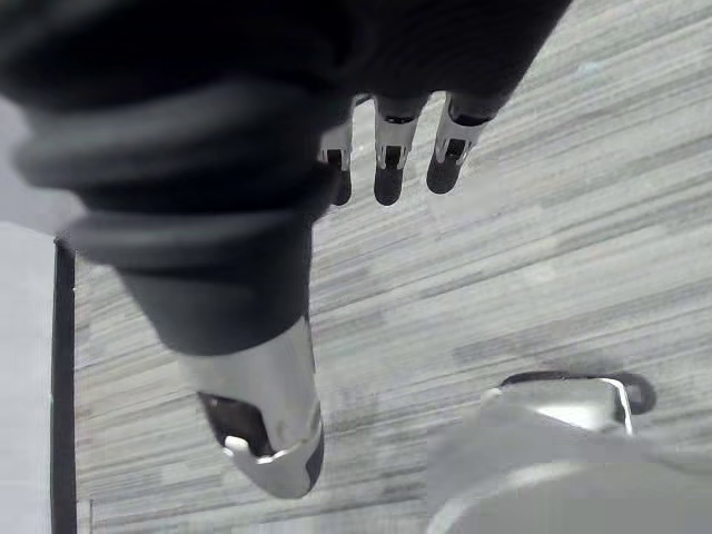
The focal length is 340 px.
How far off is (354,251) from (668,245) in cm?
53.0

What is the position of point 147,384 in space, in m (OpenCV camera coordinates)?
(-0.508, 0.271, 0.864)

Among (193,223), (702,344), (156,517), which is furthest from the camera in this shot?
(156,517)

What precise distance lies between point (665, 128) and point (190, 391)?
3.547ft

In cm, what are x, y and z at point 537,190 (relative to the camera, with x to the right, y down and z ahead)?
(34.9, -16.0, 61.0)

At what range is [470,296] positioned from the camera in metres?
0.614

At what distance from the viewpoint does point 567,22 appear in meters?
0.667

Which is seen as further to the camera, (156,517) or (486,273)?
(156,517)

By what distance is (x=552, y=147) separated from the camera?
2.028 ft

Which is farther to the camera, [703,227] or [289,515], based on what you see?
[289,515]

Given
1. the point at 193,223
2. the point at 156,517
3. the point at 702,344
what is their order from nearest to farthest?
the point at 193,223 → the point at 702,344 → the point at 156,517

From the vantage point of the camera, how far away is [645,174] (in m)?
0.554

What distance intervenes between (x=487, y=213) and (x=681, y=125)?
0.333 metres

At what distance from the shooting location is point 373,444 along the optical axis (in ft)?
2.034

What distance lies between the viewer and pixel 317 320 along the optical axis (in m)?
0.724

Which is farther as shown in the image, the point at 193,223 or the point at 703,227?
the point at 703,227

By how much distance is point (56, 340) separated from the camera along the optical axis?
0.906m

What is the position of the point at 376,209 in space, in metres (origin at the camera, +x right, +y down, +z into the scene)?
(0.067, -0.151, 0.734)

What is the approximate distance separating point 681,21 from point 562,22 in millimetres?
201

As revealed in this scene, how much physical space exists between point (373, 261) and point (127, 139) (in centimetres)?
67.1

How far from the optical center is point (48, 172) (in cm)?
4.3

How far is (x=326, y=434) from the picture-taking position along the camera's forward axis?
0.657m
